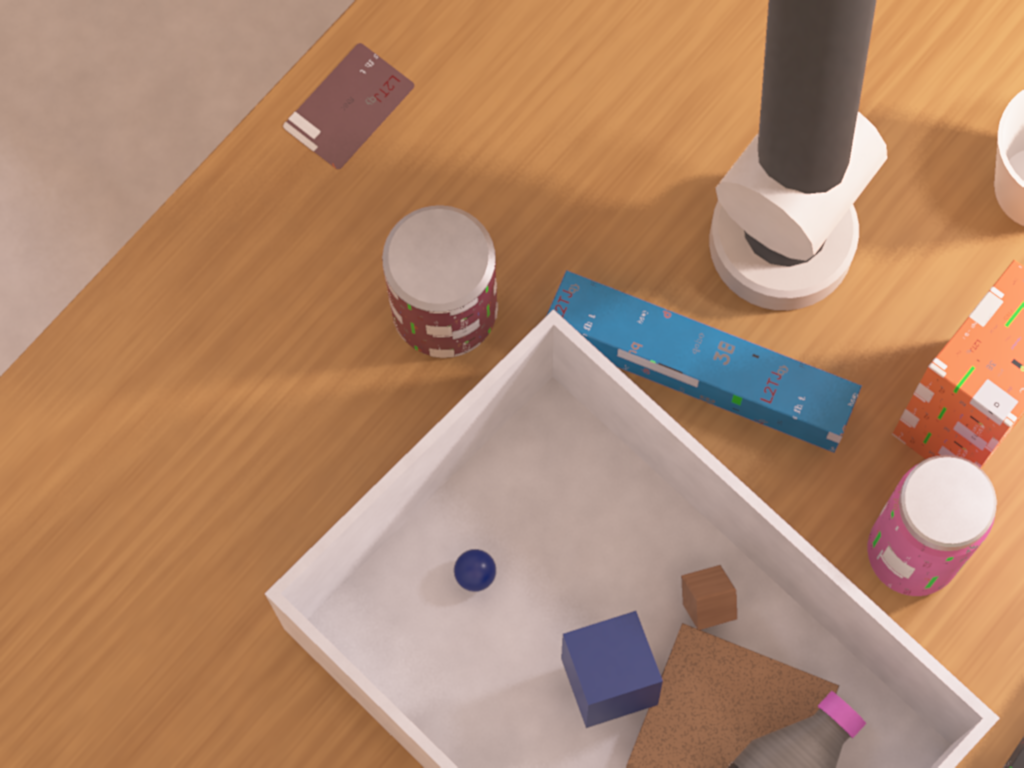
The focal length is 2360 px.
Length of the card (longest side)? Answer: around 0.3 ft
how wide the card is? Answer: Best guess: 0.2 ft.
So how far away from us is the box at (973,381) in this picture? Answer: Around 4.8 ft.
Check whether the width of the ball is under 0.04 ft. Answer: no
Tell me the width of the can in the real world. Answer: Roughly 0.2 ft.
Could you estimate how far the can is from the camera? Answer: Roughly 5.1 ft.
